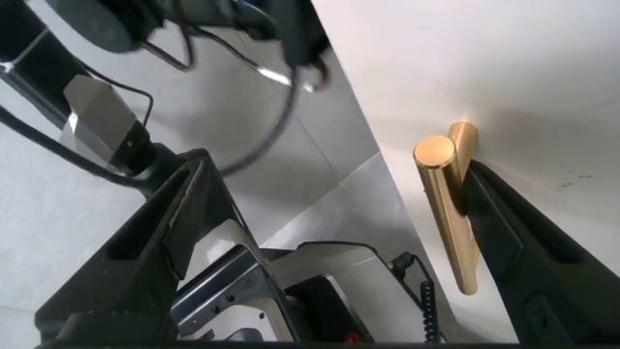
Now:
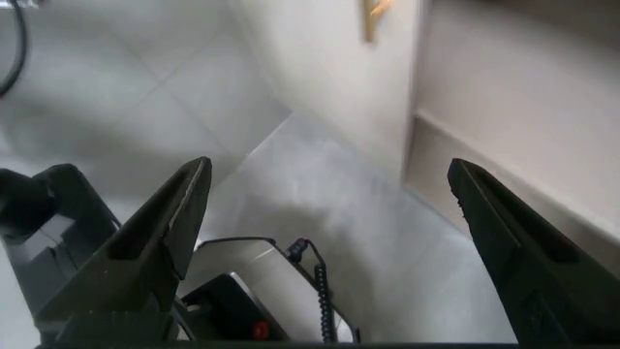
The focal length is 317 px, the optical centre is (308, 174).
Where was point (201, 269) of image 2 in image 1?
[297, 268]
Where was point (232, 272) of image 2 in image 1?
[329, 276]
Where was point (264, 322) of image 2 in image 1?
[357, 333]
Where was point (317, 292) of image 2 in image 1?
[422, 312]
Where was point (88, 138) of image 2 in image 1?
[218, 133]
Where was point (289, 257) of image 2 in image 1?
[392, 269]
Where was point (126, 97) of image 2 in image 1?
[252, 98]
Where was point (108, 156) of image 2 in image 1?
[231, 152]
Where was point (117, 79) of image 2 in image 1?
[247, 81]
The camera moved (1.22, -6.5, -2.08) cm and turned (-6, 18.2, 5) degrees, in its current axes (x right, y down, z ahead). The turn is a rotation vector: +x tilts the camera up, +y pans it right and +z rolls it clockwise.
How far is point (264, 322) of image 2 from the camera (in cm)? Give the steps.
In image 1: (357, 333)
Lens distortion: small
With the camera's turn undone = (357, 333) rotated by (6, -18.2, -5) degrees = (267, 292)
Parallax in y = 292 − 322 = -30 px
Pixels from centre = 292 − 174 = 118 px
Depth = (focal length × move down − pixels from centre × move ahead) / parallax = (317 × (-6.5) − 118 × (-2.08)) / (-30) = (-2060.5 − (-245.44)) / (-30) = -1815.06 / (-30) = 60.5 cm
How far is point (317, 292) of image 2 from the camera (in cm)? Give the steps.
In image 1: (422, 312)
Lens distortion: small
With the camera's turn undone = (422, 312) rotated by (6, -18.2, -5) degrees = (324, 262)
Parallax in y = 262 − 292 = -30 px
Pixels from centre = 262 − 174 = 88 px
Depth = (focal length × move down − pixels from centre × move ahead) / parallax = (317 × (-6.5) − 88 × (-2.08)) / (-30) = (-2060.5 − (-183.04)) / (-30) = -1877.46 / (-30) = 62.6 cm
